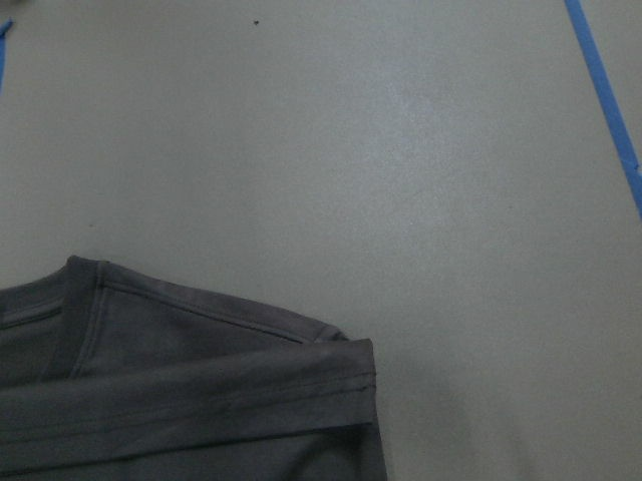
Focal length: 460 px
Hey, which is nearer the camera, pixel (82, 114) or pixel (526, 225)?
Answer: pixel (526, 225)
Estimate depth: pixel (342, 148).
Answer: 292 mm
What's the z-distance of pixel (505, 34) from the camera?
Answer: 312 mm
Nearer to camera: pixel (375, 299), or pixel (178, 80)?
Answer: pixel (375, 299)
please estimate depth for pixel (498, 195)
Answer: 276 mm
